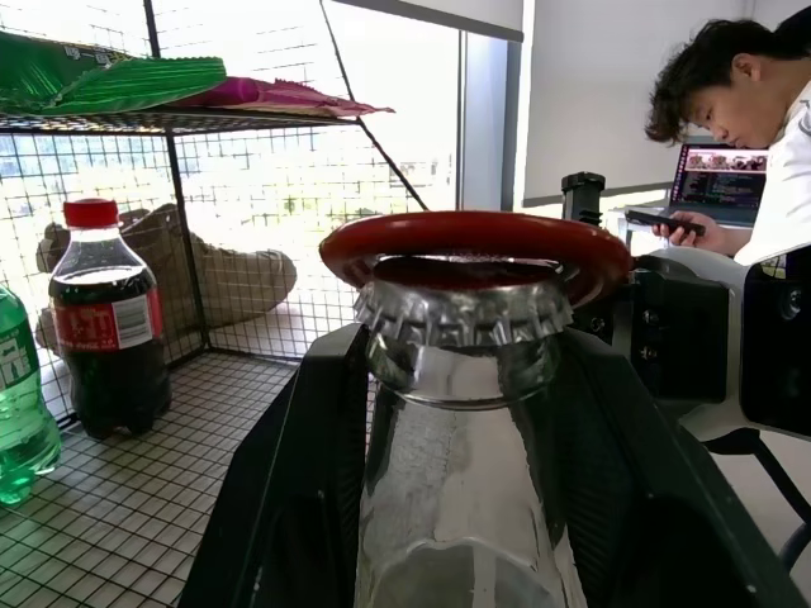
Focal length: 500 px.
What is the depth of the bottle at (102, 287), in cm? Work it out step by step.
Actual size ≈ 15.0 cm
Endpoints: (88, 198), (125, 427)
Apparent size = sqrt((125 - 88)^2 + (427 - 198)^2) = 232 px
Depth = focal length * actual size / apparent size = 500 * 15.0 / 232 = 32.3 cm
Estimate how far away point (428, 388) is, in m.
0.077
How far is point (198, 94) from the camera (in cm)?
20.3
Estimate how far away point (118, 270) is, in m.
0.311
